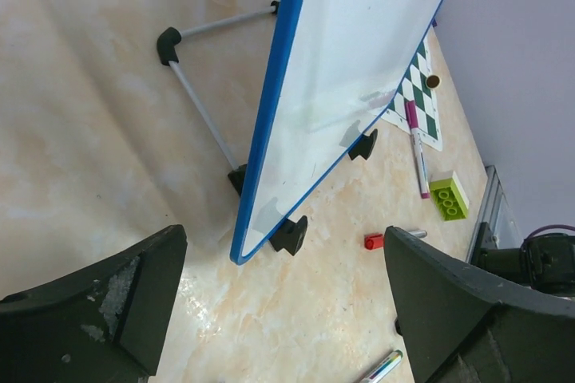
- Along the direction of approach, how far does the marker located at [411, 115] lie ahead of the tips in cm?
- 31.6 cm
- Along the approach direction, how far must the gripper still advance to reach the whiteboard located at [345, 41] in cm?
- 8.3 cm
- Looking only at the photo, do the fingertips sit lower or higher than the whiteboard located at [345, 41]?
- lower
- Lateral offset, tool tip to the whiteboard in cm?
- right: 3.1 cm
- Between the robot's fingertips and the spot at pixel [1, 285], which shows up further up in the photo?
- the robot's fingertips
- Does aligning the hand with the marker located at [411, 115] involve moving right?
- yes
